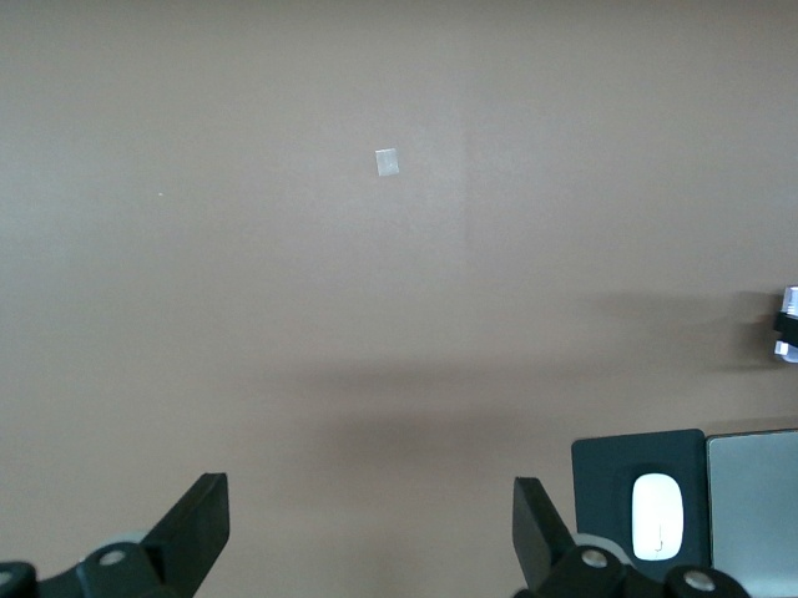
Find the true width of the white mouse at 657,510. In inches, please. 2.3 inches
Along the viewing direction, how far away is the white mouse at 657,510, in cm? 58.2 centimetres
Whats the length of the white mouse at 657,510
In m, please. 0.109 metres
